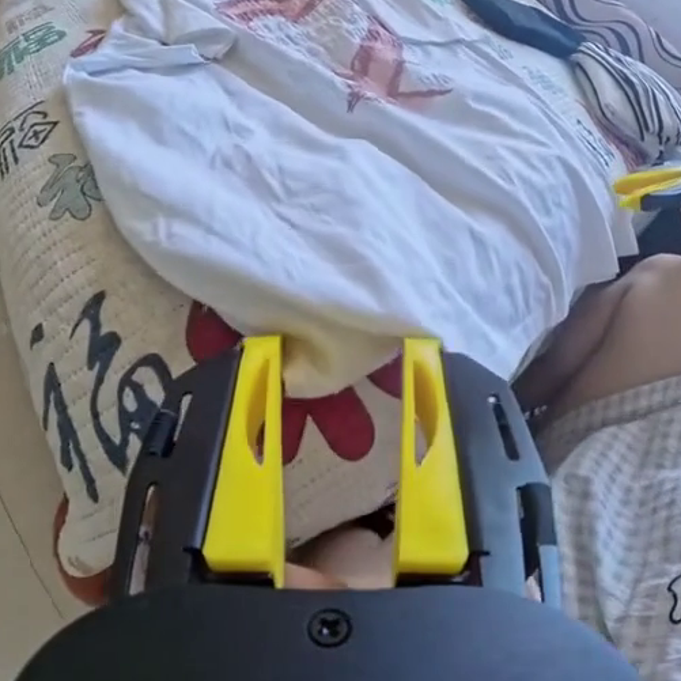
Input: How much distance separates the camera from the spot at [593, 48] in cm? Digits only.
Output: 56.5
Input: The spot at [498, 549] vs the spot at [644, 404], which is nearer the lens?
Output: spot at [498, 549]
Input: how far is it the spot at [644, 404] to the spot at [369, 664]
[cm] Digits only.
Output: 57.6
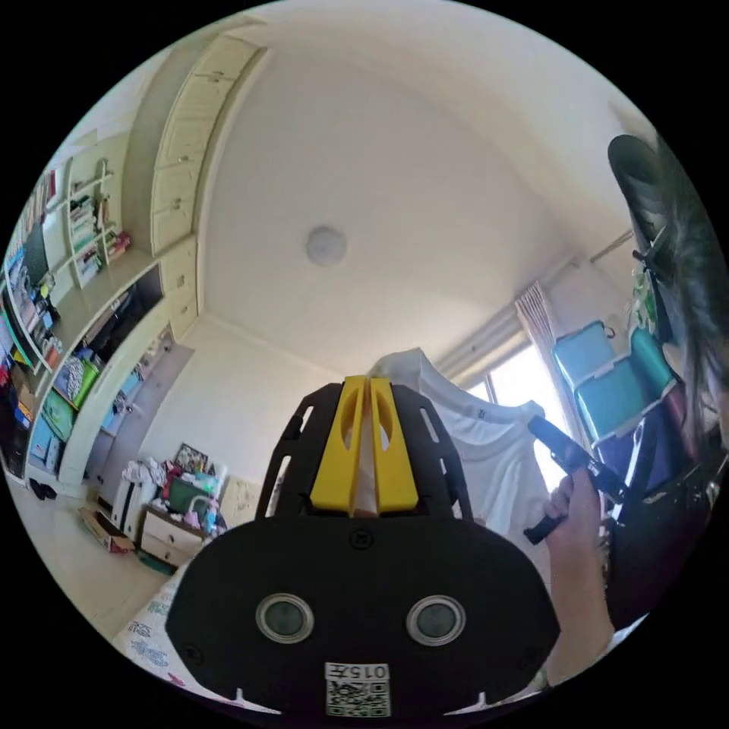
Input: How much distance separates the camera from the spot at [331, 260] in cm? Digits only.
Output: 204.8
Input: The spot at [200, 445] vs the spot at [389, 196], which is nearer the lens?
Output: spot at [389, 196]
Input: how far is it the spot at [200, 445] to the spot at [198, 411]
[cm] Digits only.
Output: 43.4
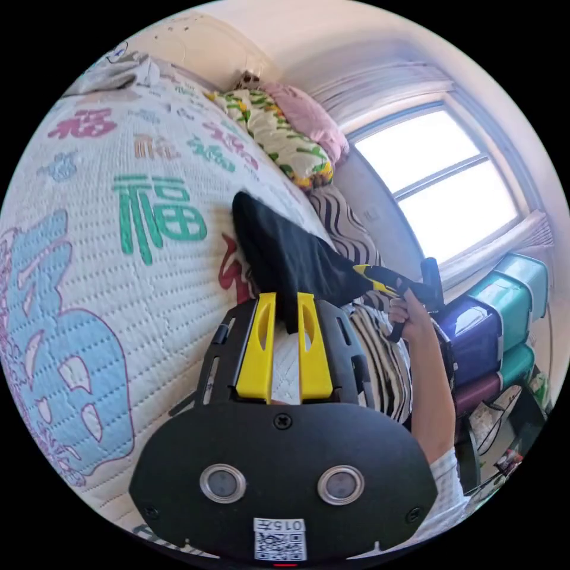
Input: How much distance separates the camera from the spot at [282, 147] in cm? Digits only.
Output: 70.3
Input: The spot at [428, 225] vs the spot at [342, 215], which is nearer the lens?
Output: spot at [342, 215]
Input: how far is it the spot at [282, 147] to the spot at [281, 340]
[cm] Digits only.
Output: 97.0
